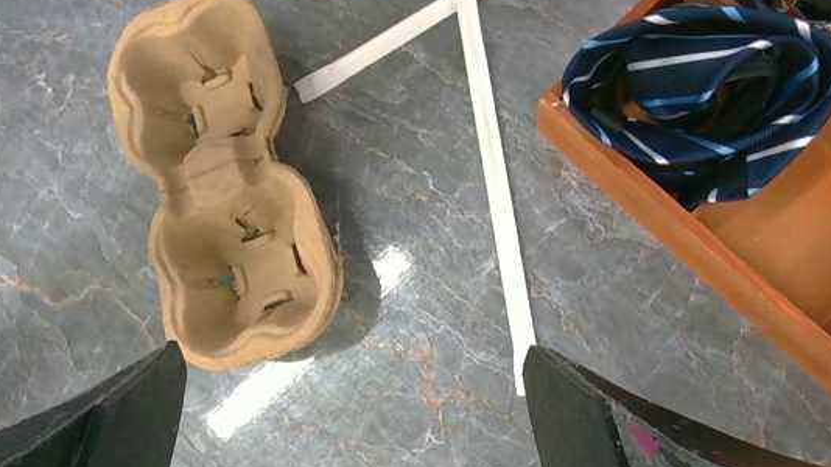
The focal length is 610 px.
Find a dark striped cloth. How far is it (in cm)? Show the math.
Location: (711, 95)
Edges: (631, 22), (797, 152)
Size in the image = sqrt((797 - 631)^2 + (152 - 22)^2) = 211 px
Actual size: about 8.5 cm
Depth = focal length * actual size / size in the image = 610 * 8.5 / 211 = 24.6 cm
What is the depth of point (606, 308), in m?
0.323
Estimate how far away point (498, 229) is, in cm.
33.9
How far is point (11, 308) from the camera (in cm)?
42.5
